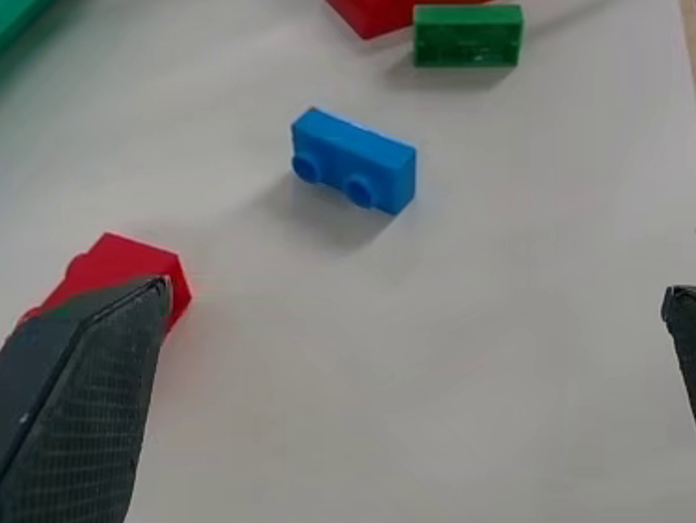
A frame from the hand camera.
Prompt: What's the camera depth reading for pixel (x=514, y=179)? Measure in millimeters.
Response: Depth: 187mm.

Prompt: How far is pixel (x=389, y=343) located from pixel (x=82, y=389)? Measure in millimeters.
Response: Just about 91mm.

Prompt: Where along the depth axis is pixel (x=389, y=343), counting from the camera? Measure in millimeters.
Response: Estimated at 156mm.

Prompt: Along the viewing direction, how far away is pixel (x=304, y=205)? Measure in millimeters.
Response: It's 188mm away.

